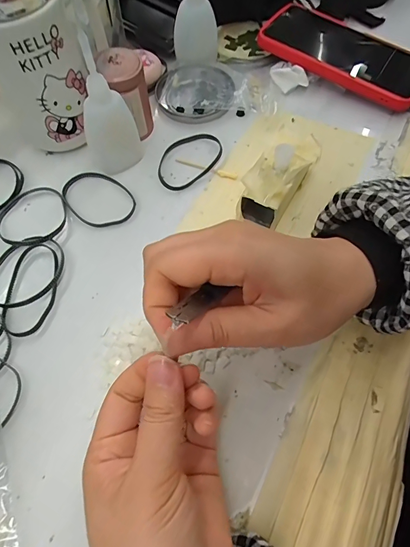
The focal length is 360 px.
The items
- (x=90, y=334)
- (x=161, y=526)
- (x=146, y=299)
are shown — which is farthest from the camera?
(x=90, y=334)

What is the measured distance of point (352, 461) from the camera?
0.213 metres

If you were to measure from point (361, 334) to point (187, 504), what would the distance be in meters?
0.162

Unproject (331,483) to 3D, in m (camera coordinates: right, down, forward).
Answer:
(0.072, 0.119, 0.207)

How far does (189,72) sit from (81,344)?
30.1 cm

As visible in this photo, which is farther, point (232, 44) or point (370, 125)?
point (232, 44)

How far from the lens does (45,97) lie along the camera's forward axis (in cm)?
29.0

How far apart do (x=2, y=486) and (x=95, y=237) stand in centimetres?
17.8

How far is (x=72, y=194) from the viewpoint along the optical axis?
0.316 meters

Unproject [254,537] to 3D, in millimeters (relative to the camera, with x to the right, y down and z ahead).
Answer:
(26, 136, 188)

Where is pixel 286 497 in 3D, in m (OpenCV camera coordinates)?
(0.046, 0.127, 0.206)

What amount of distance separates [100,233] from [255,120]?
181 mm

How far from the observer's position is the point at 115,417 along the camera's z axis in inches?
7.50

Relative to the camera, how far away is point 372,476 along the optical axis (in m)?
0.211

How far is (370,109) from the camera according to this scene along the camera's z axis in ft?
1.179

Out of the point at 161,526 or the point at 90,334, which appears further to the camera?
the point at 90,334

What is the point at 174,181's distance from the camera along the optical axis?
0.324 meters

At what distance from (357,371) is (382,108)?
26.2 centimetres

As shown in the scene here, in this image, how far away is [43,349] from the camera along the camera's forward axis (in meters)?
0.257

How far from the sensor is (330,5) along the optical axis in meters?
0.438

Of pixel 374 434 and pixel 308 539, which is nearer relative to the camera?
pixel 308 539

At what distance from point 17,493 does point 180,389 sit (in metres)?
0.125

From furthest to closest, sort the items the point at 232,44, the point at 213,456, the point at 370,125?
the point at 232,44
the point at 370,125
the point at 213,456
